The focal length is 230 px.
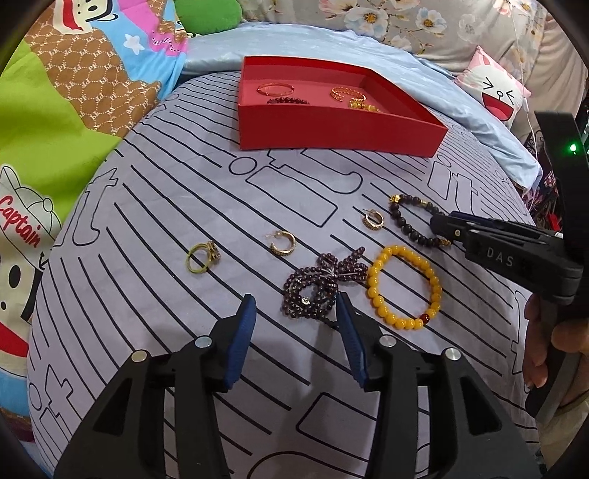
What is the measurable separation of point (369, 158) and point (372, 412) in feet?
0.75

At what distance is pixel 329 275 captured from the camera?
0.14 metres

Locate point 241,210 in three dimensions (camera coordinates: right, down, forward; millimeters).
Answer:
(-40, -22, 166)

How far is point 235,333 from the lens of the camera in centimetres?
8.3

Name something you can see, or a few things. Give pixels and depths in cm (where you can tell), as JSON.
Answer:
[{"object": "purple bead strand", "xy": [320, 291]}, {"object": "yellow bracelet", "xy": [403, 287]}, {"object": "bed", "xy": [184, 192], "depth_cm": 17.0}]

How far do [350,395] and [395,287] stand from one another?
0.08 m

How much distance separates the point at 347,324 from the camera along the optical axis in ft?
0.31

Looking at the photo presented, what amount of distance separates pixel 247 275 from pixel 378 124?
188mm

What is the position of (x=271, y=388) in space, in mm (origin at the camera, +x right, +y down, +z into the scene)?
(-12, 82, 105)

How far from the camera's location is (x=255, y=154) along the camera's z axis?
0.668ft

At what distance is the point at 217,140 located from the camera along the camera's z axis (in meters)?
0.21

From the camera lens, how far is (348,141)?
0.701 feet

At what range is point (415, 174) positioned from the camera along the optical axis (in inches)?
8.67

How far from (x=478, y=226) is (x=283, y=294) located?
0.477ft

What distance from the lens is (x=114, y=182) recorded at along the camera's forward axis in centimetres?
16.6

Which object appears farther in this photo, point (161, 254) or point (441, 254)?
point (441, 254)

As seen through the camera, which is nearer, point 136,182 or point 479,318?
point 479,318

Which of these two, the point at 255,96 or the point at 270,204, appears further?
the point at 255,96
